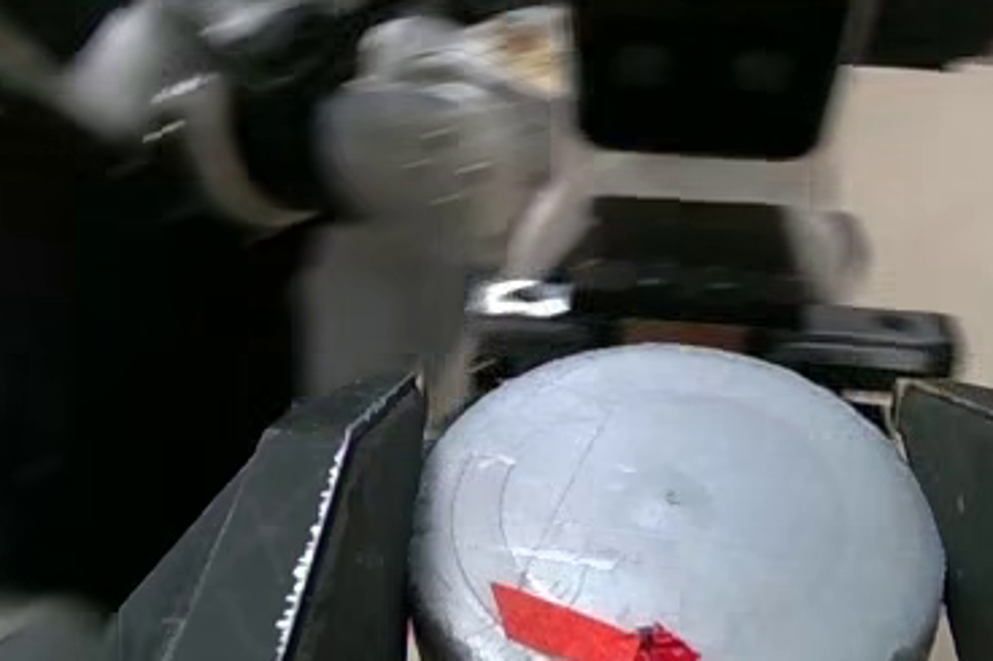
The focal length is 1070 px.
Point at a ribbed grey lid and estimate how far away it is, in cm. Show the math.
Pixel: (692, 492)
Endpoints: (414, 580), (940, 580)
Apparent size = 940 - 414 = 526 px
Actual size ≈ 4.2 cm
Distance from the camera = focal length * actual size / apparent size = 1070 * 4.2 / 526 = 8.5 cm
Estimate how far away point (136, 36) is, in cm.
30.8
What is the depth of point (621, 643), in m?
0.08
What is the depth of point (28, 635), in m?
0.35
